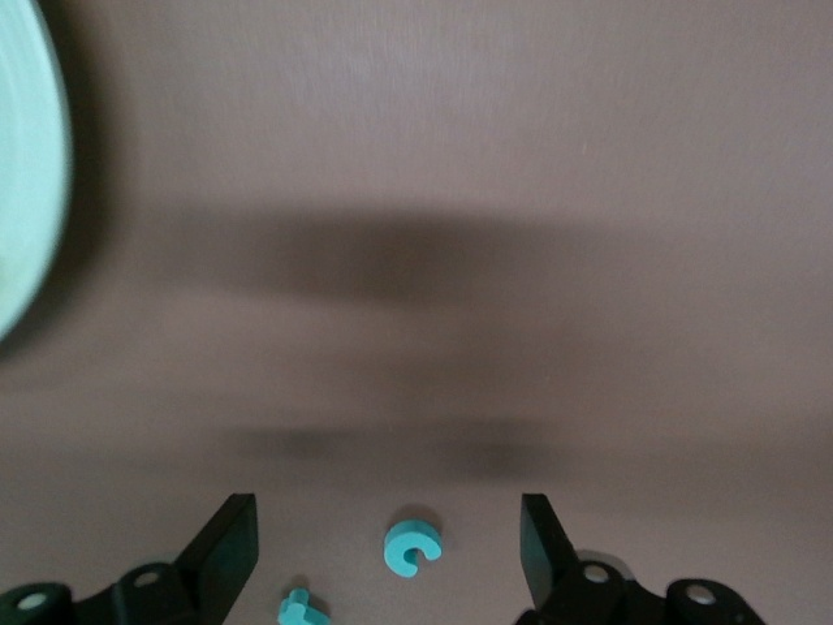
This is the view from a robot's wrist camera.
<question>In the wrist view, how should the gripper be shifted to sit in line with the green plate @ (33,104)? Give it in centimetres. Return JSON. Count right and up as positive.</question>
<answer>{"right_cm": -10.2, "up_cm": 12.5}</answer>
